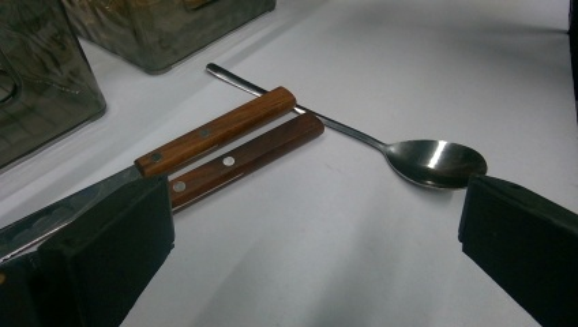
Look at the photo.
**Guess how far the wooden-handled knife located at (252, 154) is from the lens.**
Approximately 6.1 inches.

**distance from camera to the wooden-handled fork located at (218, 128)?**
Close to 6.4 inches.

**Point (325, 188) is how far from the camera?**
I'd estimate 6.2 inches.

**whats closer to the camera point (175, 269) or the metal spoon located at (436, 162)**
Point (175, 269), by the look of it.

**From the camera, how far is point (210, 106)?**
I'd estimate 7.4 inches.

**What's the straight distance from the wooden-handled knife located at (252, 154) over to the metal spoon located at (436, 162)?**
Somewhere around 3.9 inches.

**Measure point (291, 235) to the wooden-handled fork located at (218, 128), straight line.**
Close to 2.8 inches.

**Point (291, 235) — depth?**
5.5 inches, roughly.

